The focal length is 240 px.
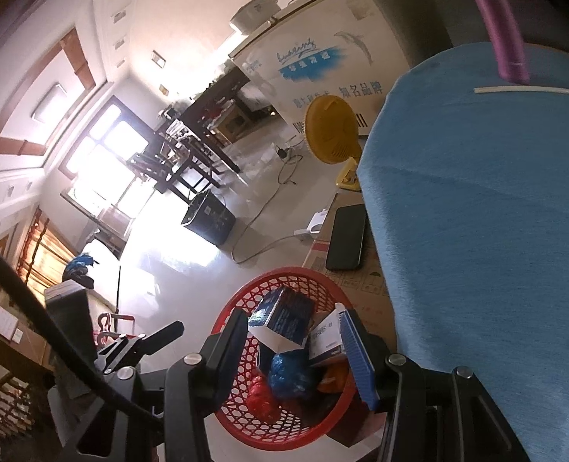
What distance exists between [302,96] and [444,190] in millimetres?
1315

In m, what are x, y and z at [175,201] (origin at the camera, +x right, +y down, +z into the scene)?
(-1.573, -0.455, 3.165)

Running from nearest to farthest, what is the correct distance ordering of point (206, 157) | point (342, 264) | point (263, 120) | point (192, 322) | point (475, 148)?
1. point (475, 148)
2. point (342, 264)
3. point (192, 322)
4. point (206, 157)
5. point (263, 120)

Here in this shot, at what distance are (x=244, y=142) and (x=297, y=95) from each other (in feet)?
4.896

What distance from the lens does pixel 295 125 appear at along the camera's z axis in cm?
154.9

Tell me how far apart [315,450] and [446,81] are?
1.012 m

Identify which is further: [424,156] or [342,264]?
[342,264]

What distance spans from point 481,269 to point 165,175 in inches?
106.63

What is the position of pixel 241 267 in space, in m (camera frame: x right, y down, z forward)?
(-0.242, 0.201, 1.310)

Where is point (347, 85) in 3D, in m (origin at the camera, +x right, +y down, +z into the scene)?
(0.294, -0.714, 0.970)

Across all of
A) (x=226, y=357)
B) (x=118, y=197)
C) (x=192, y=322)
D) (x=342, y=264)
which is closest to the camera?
(x=226, y=357)

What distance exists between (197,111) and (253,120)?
126.6 cm

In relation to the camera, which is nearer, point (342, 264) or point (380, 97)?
point (342, 264)

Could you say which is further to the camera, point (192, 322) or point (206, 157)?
point (206, 157)

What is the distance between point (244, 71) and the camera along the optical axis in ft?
4.196

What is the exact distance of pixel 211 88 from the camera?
5.886ft

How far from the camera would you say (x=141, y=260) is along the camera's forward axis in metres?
2.774

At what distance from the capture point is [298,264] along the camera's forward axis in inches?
41.54

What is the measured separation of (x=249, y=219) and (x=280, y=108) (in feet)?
2.576

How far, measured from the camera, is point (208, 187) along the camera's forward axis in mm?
2419

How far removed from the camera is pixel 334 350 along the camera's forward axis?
0.686 feet

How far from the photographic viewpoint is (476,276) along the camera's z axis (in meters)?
0.118

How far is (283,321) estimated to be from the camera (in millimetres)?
268
